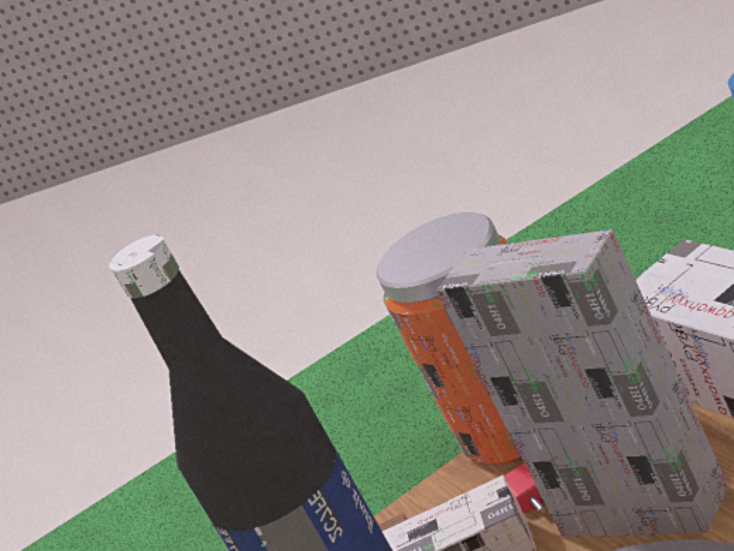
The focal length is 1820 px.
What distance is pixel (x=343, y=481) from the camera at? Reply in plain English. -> About 96.6 cm.
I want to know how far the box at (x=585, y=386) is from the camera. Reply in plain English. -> I'd say 99.5 cm.
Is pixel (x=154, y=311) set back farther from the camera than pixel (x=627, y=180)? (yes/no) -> No.
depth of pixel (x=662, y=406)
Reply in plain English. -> It's 99.4 cm away.
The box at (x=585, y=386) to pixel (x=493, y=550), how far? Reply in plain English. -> Looks like 12.9 cm.
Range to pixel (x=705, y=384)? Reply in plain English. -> About 110.5 cm from the camera.
